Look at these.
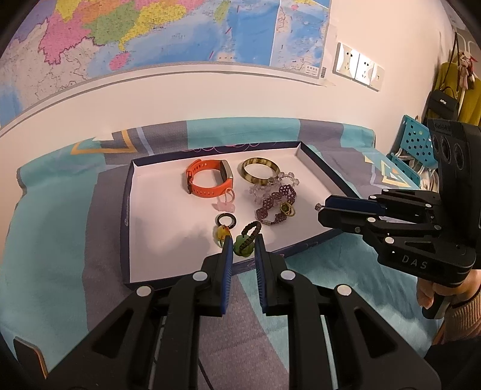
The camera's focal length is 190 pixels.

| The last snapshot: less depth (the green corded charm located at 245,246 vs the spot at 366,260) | The green corded charm located at 245,246. |
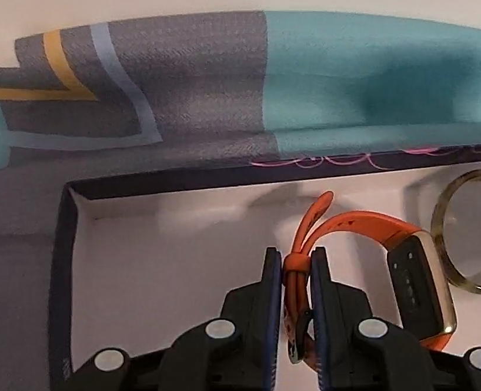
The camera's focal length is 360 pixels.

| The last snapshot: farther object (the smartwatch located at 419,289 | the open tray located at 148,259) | The open tray. |
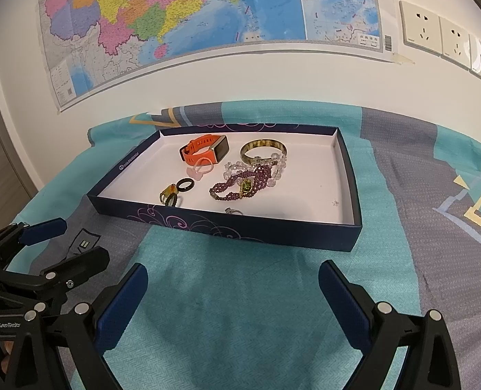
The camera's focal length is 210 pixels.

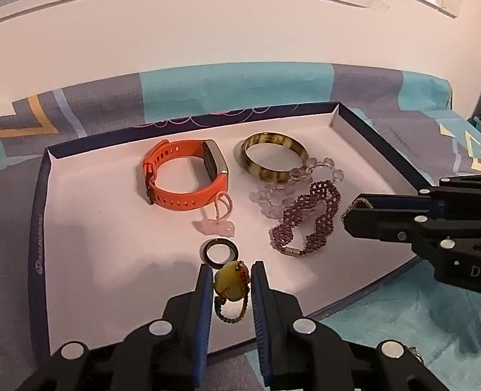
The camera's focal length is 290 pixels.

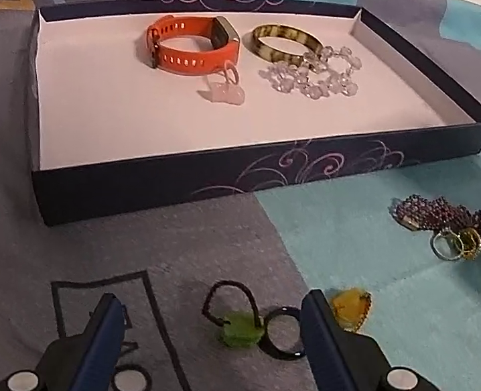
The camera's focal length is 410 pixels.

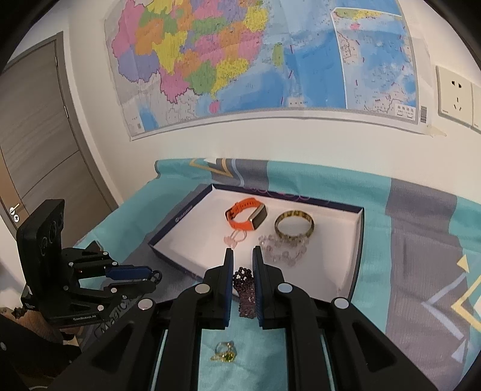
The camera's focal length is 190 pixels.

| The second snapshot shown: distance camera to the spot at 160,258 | 15 centimeters. |
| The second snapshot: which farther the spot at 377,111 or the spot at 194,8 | The spot at 377,111. |
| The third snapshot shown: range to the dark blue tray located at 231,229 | 17 centimeters. |
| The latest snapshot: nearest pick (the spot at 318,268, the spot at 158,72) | The spot at 318,268. |
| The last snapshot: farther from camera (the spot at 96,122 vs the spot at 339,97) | The spot at 96,122. |
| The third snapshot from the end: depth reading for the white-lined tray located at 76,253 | 17 centimeters. |
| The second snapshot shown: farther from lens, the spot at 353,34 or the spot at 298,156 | The spot at 353,34. |
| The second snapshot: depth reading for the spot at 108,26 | 17 centimeters. |
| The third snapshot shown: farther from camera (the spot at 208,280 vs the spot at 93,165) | The spot at 93,165. |
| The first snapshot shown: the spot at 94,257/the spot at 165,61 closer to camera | The spot at 94,257. |
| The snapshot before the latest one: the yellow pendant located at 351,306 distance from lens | 16 centimeters. |
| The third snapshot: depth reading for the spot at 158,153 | 33 centimeters. |
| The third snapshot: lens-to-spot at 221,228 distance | 17 centimeters. |
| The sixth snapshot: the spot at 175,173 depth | 56 centimeters. |
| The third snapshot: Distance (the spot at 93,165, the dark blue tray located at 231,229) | 37 centimeters. |
